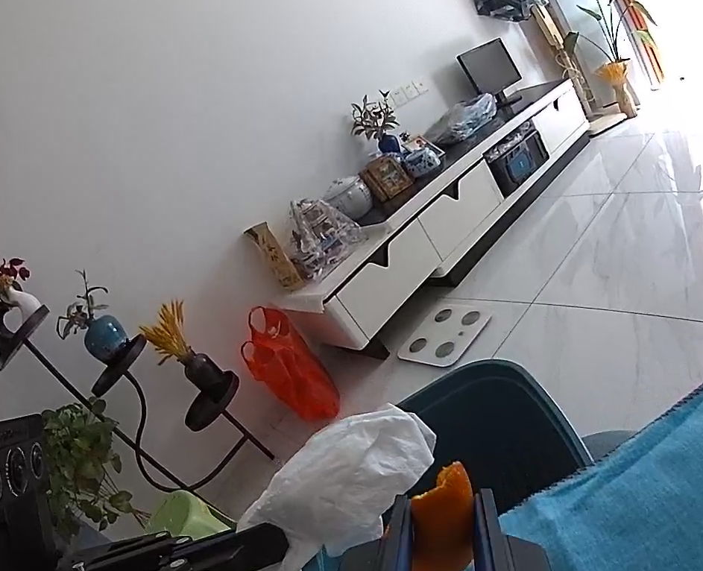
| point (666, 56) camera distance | 2.5 m |
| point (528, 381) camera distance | 0.3 m |
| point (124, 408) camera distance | 1.4 m |
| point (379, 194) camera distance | 1.9 m |
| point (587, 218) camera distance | 1.7 m |
